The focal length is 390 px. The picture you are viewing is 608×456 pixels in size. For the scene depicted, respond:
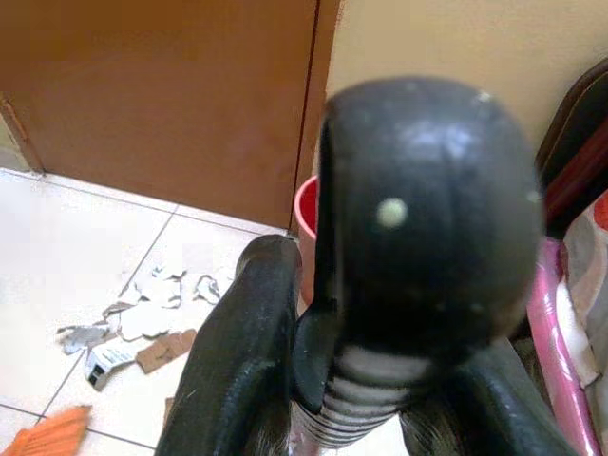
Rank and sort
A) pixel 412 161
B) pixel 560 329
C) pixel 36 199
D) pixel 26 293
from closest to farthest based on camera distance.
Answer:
pixel 412 161, pixel 560 329, pixel 26 293, pixel 36 199

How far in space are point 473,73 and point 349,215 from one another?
0.701 metres

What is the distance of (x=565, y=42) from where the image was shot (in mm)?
592

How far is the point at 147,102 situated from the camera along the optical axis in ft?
2.832

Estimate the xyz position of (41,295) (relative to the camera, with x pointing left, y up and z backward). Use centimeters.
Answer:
(59.9, -17.2, -85.7)

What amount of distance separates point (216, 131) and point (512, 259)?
2.883ft

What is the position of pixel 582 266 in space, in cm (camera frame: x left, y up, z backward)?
(-43.1, -7.2, -58.9)

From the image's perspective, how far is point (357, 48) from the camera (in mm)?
686

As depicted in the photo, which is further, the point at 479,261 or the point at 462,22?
the point at 462,22

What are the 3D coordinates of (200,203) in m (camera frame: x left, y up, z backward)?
(0.292, 0.046, -1.067)

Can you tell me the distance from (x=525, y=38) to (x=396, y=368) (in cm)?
69.7

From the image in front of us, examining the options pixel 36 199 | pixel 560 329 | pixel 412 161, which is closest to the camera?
pixel 412 161

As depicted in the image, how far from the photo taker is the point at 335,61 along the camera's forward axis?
715mm

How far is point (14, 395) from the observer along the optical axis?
719mm

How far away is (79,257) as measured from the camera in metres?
0.935

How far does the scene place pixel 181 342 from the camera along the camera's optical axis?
816 millimetres

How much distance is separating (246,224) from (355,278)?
1.023 m

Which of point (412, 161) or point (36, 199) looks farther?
point (36, 199)

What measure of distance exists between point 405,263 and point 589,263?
66.6cm

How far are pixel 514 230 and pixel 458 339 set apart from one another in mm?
21

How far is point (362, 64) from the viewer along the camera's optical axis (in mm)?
704

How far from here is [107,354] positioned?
0.768 m
